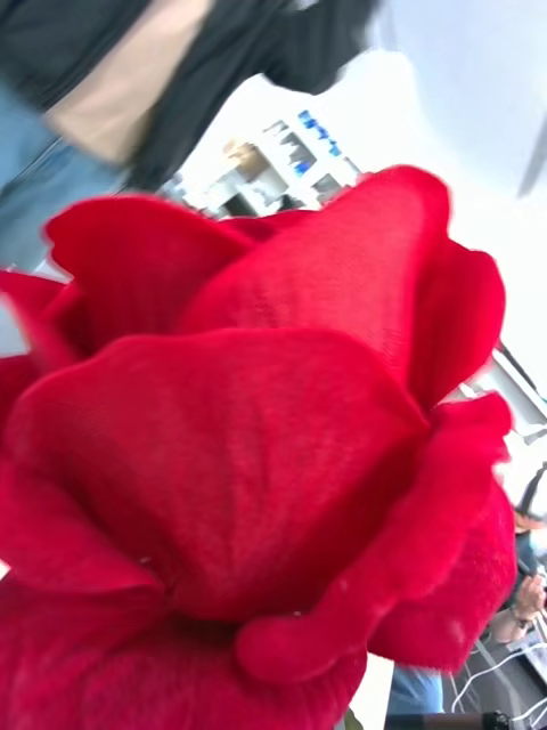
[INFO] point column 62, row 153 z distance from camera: 76 cm
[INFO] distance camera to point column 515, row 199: 382 cm
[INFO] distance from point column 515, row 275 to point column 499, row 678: 401 cm
